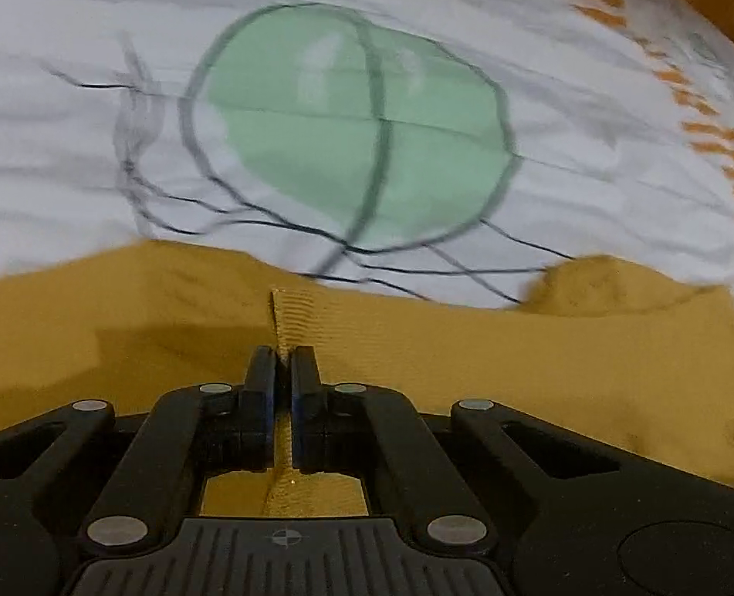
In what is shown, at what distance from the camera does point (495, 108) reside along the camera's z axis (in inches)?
16.40

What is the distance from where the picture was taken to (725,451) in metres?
0.289

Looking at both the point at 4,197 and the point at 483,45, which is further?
the point at 483,45

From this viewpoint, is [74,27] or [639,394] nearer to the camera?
[639,394]

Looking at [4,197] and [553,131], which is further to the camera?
[553,131]

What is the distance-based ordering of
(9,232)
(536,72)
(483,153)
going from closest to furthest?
(9,232)
(483,153)
(536,72)

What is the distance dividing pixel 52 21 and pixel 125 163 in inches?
5.87

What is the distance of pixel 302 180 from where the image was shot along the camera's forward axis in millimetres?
339

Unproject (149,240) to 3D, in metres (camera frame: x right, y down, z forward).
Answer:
(-0.107, -0.028, 0.269)

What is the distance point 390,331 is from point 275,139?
0.152 metres

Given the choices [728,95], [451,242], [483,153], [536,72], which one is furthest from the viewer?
[728,95]

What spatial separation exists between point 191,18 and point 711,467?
45.8 centimetres

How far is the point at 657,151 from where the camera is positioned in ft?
1.529

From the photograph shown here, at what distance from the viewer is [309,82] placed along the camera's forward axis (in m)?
0.384

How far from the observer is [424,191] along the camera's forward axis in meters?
0.360

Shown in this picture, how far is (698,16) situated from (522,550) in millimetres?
1114

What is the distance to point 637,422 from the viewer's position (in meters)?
0.286

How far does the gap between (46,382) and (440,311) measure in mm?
193

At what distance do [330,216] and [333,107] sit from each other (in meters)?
0.099

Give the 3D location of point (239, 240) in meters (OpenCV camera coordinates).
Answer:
(-0.068, -0.030, 0.301)

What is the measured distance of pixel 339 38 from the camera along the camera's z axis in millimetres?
405

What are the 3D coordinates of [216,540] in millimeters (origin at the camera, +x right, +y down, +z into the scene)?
(-17, 29, 62)

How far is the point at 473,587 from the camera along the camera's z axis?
0.057m
